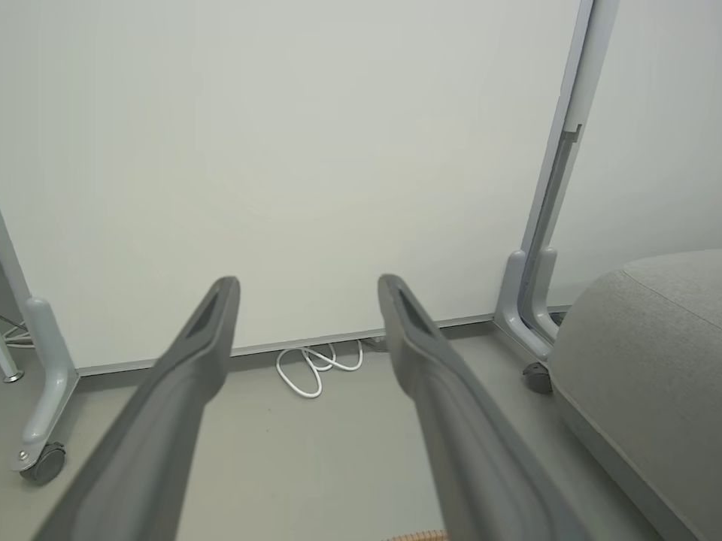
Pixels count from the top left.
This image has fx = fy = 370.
I'd like to know which is nearer the camera: the surface at (x=684, y=395) or the surface at (x=218, y=210).
1. the surface at (x=218, y=210) 2. the surface at (x=684, y=395)
2
How much distance separates the camera from the surface at (x=101, y=29)?
1. 44 centimetres 2. 20 centimetres
1
What's the distance to the white panel at (x=259, y=165) from the camera position?
1. 59 centimetres 2. 27 centimetres 3. 40 centimetres
1
How far away does the surface at (x=583, y=140) sit from the point where this was shot?
1. 75 centimetres 2. 139 centimetres
1
Can you tell if the surface at (x=301, y=479) is closer to the camera than the surface at (x=640, y=94)?
1. Yes 2. No
1
At what distance from the camera does the surface at (x=690, y=463) appear?
1. 45 centimetres 2. 68 centimetres
1
